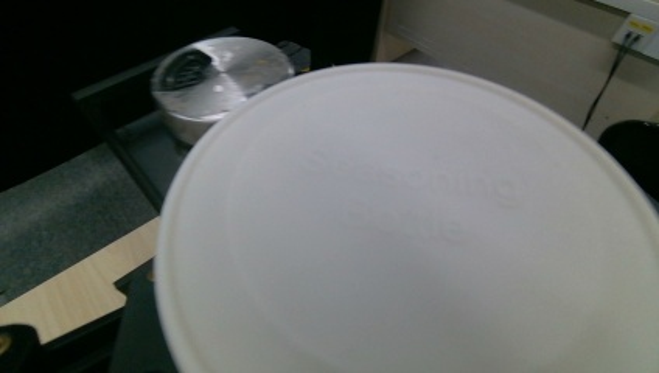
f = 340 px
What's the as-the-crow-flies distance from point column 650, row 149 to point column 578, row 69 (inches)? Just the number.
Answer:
40.0
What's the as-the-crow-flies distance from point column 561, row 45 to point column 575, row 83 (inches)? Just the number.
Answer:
7.5
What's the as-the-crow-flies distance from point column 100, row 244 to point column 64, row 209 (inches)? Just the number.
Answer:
9.7
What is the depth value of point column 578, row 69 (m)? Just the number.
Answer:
1.547
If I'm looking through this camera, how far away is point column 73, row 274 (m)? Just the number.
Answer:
0.522
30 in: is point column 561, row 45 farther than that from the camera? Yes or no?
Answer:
Yes
